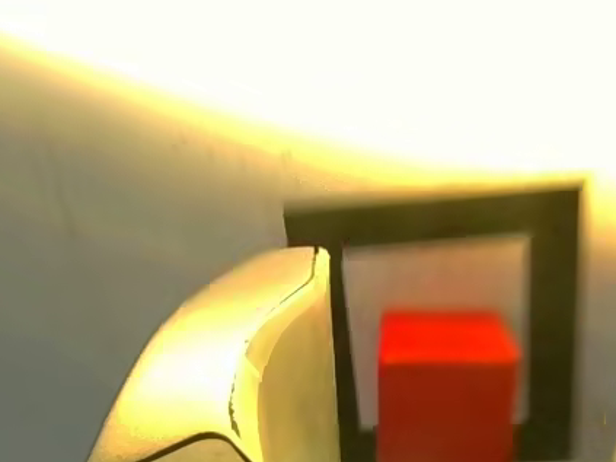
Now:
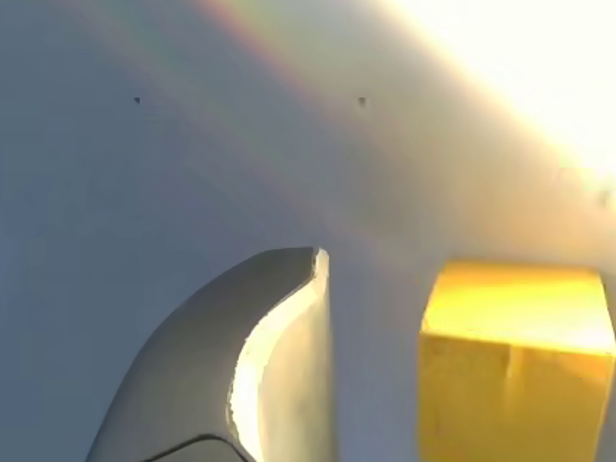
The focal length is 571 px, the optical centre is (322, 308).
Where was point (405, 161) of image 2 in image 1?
out of view
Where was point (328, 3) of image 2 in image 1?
out of view
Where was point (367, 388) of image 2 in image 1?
out of view
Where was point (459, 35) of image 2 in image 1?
out of view
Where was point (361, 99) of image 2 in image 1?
out of view
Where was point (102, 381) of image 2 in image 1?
out of view
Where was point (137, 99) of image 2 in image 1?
out of view
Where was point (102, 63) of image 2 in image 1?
out of view
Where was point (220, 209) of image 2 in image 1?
out of view
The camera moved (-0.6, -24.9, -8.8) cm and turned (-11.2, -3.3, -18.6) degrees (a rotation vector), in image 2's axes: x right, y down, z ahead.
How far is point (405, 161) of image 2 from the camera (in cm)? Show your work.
In image 1: out of view, so can't triangulate
Depth by eye ≈ 14.6 cm
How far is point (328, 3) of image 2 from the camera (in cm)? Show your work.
In image 1: out of view, so can't triangulate
Depth by eye ≈ 13.5 cm
